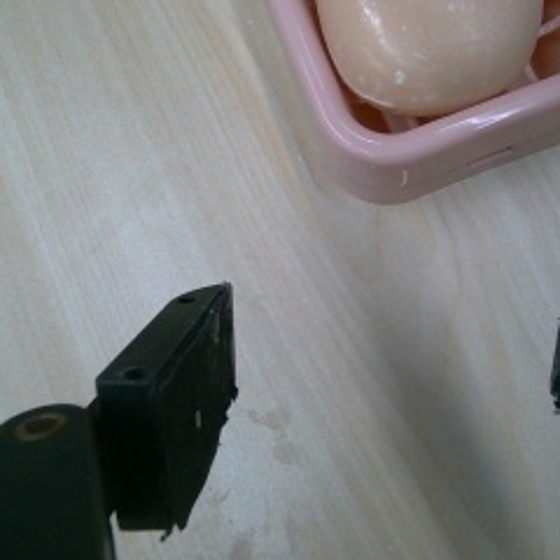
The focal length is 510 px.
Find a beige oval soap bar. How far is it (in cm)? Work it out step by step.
Location: (430, 54)
Endpoints: (332, 58), (528, 58)
Apparent size = 528 - 332 = 196 px
Actual size ≈ 4.8 cm
Depth = focal length * actual size / apparent size = 510 * 4.8 / 196 = 12.5 cm
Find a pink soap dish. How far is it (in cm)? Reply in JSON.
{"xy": [388, 157], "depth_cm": 12.5}
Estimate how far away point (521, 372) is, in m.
0.15
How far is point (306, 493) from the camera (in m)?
0.15
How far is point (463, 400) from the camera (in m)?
0.15
